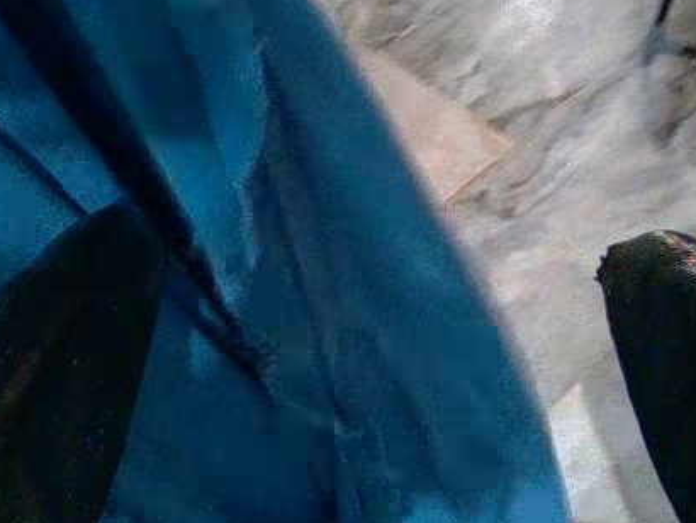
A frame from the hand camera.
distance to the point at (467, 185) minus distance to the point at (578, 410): 15.4 cm
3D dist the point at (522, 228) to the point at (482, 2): 45.1 cm
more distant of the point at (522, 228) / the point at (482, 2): the point at (482, 2)
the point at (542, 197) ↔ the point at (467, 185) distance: 10.0 cm
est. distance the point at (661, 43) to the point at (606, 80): 11.7 cm
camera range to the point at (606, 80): 102.3 cm
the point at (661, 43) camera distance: 105.0 cm
